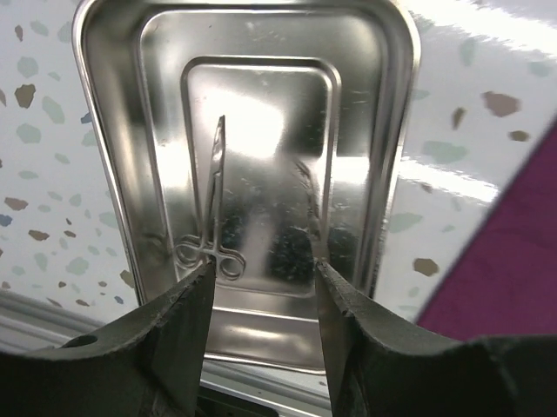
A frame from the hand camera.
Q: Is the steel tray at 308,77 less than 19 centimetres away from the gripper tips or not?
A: yes
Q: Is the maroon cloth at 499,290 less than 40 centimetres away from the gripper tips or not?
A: yes
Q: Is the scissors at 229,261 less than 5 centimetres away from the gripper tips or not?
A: no
